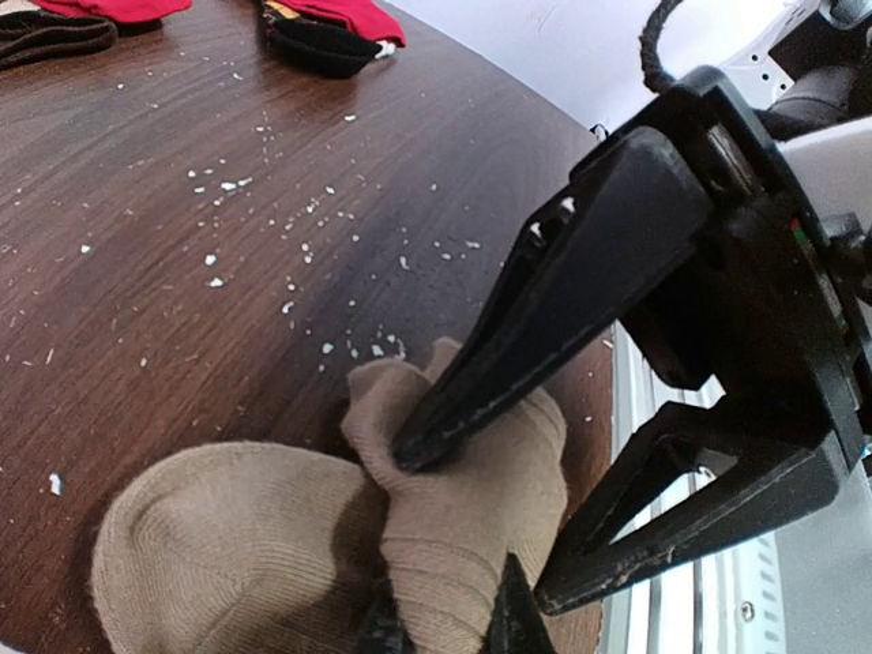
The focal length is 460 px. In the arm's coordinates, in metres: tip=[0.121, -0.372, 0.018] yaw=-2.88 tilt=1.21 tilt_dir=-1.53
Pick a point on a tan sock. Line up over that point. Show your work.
Tan sock: at (497, 503)
Where the gripper would land: (452, 574)
Error right in the picture ≈ -0.002 m
Error up in the picture ≈ 0.010 m
Picture right, in the arm's axes = (cos(yaw), sin(yaw)) = (cos(-2.88), sin(-2.88)) = (-0.966, -0.259)
Picture up, in the arm's axes = (-sin(yaw), cos(yaw)) = (0.259, -0.966)
Move = error right × picture right + error up × picture up = -0.002 × (-0.966, -0.259) + 0.010 × (0.259, -0.966) = (0.005, -0.009) m
Target = tip + move = (0.121, -0.372) + (0.005, -0.009) = (0.126, -0.381) m
Distance to move = √(0.005² + (-0.009)²) = 0.010 m
Lined up to begin with (within 0.02 m)? 0.010 < 0.02, so yes
